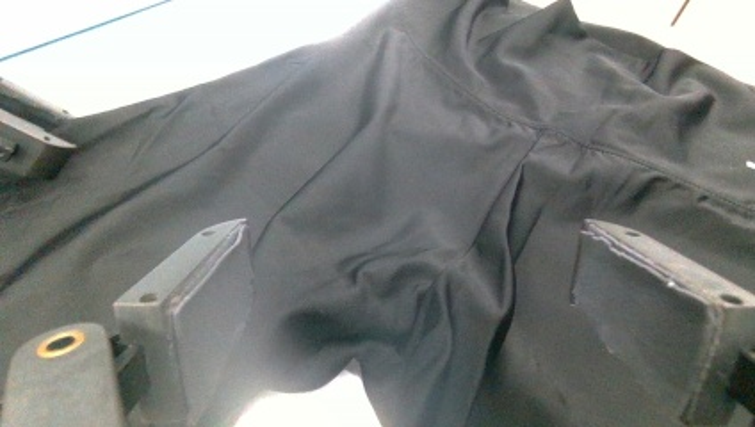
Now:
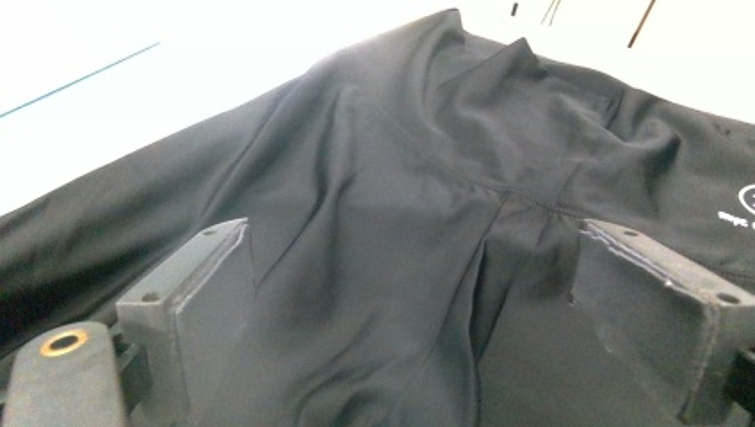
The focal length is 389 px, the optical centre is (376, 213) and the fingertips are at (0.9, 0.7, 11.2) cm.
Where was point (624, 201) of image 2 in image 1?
[655, 144]
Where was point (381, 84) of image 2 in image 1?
[427, 33]
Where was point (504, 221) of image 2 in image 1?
[540, 151]
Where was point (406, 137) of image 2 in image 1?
[450, 78]
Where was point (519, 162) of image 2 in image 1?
[555, 107]
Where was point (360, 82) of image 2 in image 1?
[407, 30]
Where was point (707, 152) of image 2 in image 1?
[740, 110]
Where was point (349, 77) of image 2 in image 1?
[398, 25]
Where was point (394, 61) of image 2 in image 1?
[440, 15]
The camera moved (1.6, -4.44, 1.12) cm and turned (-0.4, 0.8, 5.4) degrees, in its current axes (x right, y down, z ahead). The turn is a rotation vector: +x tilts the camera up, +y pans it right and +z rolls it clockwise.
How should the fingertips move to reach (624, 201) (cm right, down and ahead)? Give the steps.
Same point in image 1: (655, 144)
Lens distortion: small
Corrected for the turn = (655, 144) rotated by (0.4, -0.8, -5.4) degrees = (640, 116)
Parallax in y = 116 − 201 = -85 px
Pixels from centre = 116 − 213 = -97 px
Depth = (focal length × move down − pixels from centre × move ahead) ÷ parallax = (389 × (-4.44) − (-97) × 1.12) ÷ (-85) = (-1727.16 − (-108.64)) ÷ (-85) = -1618.52 ÷ (-85) = 19.0 cm
Right of the camera = (x − centre x) × depth ÷ focal length = (624 − 376) × 19.0 ÷ 389 = 12.1 cm
Down from the camera = (y − centre y) × depth ÷ focal length = (201 − 213) × 19.0 ÷ 389 = -0.6 cm
Offset = (right, down, depth) − fingertips = (12.1, -0.6, 19.0) − (0.9, 0.7, 11.2) = (11.2, -1.3, 7.8) cm
Between the fingers? no
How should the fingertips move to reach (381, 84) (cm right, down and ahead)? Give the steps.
Same point in image 1: (427, 33)
Lens distortion: small
Corrected for the turn = (427, 33) rotated by (0.4, -0.8, -5.4) degrees = (404, 26)
Parallax in y = 26 − 84 = -58 px
Pixels from centre = 26 − 213 = -187 px
Depth = (focal length × move down − pixels from centre × move ahead) ÷ parallax = (389 × (-4.44) − (-187) × 1.12) ÷ (-58) = (-1727.16 − (-209.44)) ÷ (-58) = -1517.72 ÷ (-58) = 26.2 cm
Right of the camera = (x − centre x) × depth ÷ focal length = (381 − 376) × 26.2 ÷ 389 = 0.3 cm
Down from the camera = (y − centre y) × depth ÷ focal length = (84 − 213) × 26.2 ÷ 389 = -8.7 cm
Offset = (right, down, depth) − fingertips = (0.3, -8.7, 26.2) − (0.9, 0.7, 11.2) = (-0.6, -9.4, 15.0) cm
Between the fingers? no
